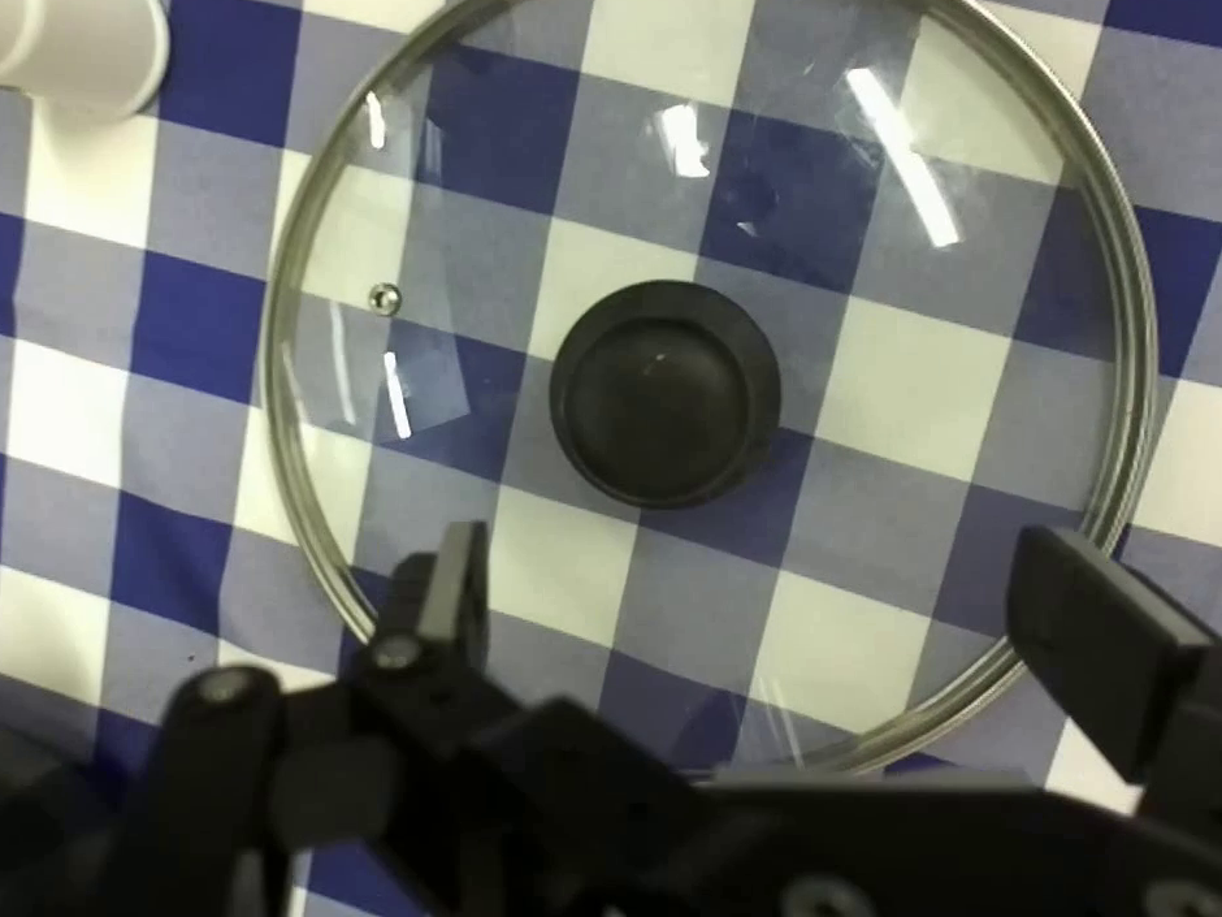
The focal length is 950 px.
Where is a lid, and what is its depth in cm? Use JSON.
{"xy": [711, 320], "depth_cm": 22.9}
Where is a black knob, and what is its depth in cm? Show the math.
Position in the image: (664, 372)
Edges: (550, 394), (780, 394)
Span in pixels = 780 − 550 = 230 px
Actual span ≈ 5.7 cm
Depth = focal length × actual span ÷ span in pixels = 950 × 5.7 ÷ 230 = 23.5 cm
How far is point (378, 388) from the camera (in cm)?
29.7
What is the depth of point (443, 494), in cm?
29.9
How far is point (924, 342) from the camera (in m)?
0.260
